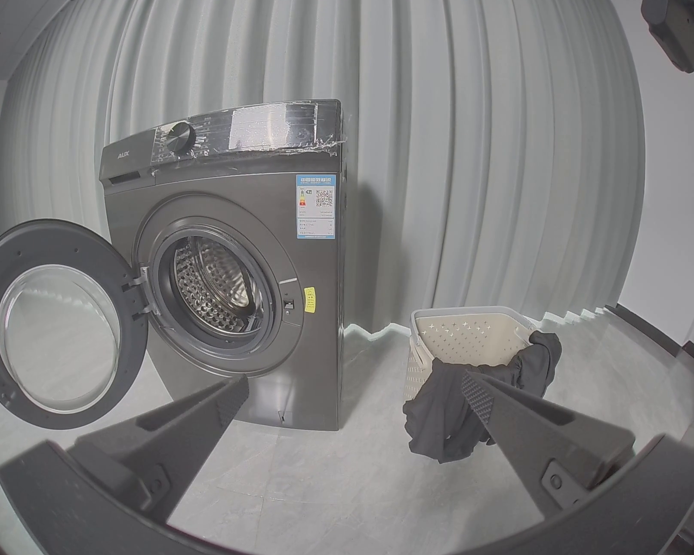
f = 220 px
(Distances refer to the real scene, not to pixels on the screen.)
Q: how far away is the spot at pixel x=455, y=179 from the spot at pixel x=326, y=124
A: 79.2 cm.
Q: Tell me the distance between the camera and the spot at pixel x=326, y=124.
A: 30.8 cm.
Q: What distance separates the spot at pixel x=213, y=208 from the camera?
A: 37.6 cm.
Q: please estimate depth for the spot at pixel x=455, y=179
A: 87.6 cm.
